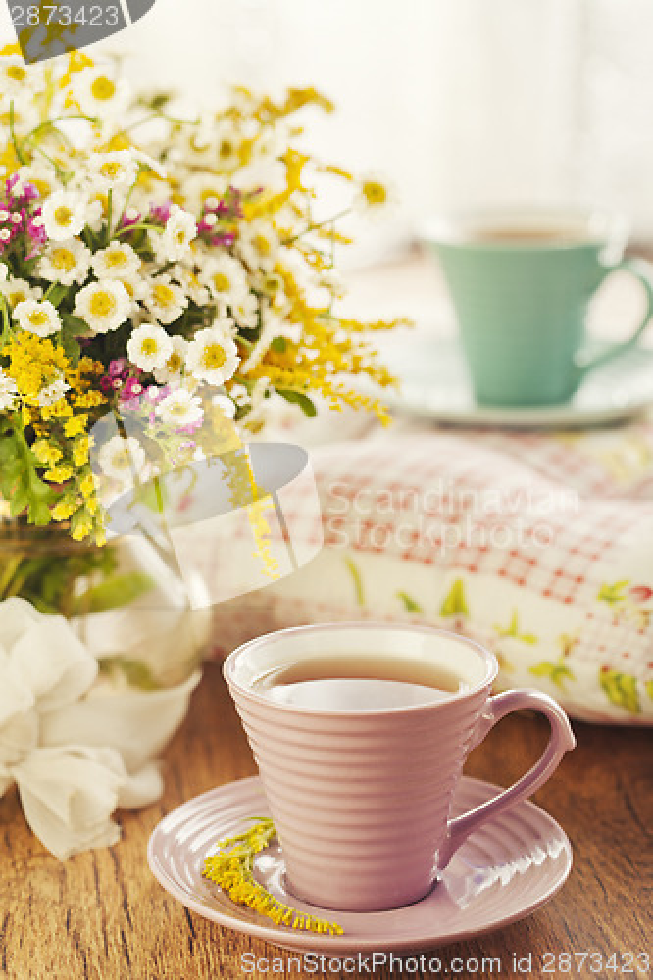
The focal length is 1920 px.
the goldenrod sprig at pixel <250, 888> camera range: 65cm
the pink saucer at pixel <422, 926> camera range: 64cm
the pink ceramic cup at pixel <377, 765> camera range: 63cm
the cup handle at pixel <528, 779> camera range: 67cm
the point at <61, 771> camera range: 74cm
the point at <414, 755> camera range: 63cm
